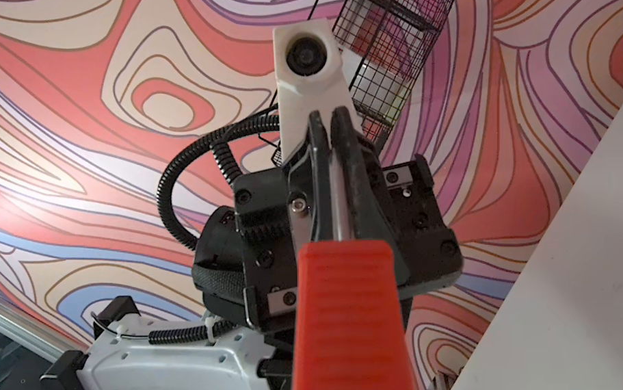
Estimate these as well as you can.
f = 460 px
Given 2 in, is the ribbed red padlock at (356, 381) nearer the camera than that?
nope
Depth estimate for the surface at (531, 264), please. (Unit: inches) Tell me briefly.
Close to 24.1 in.
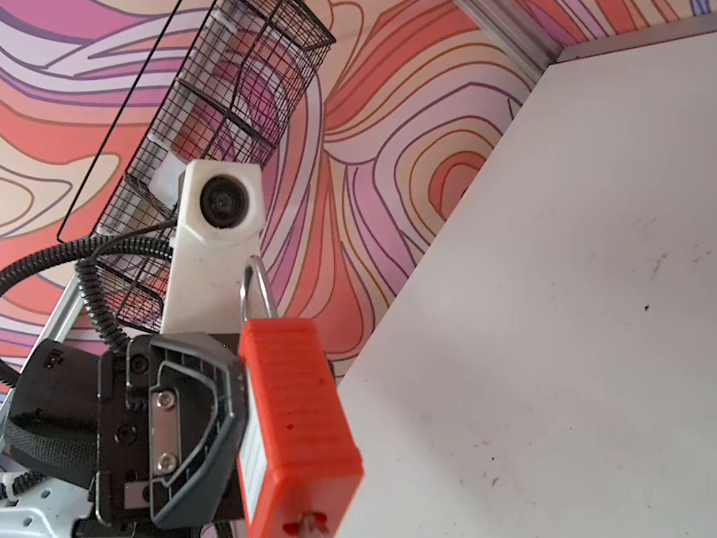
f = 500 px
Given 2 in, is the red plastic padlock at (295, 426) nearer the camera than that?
nope
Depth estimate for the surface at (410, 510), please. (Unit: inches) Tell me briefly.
Close to 19.1 in.
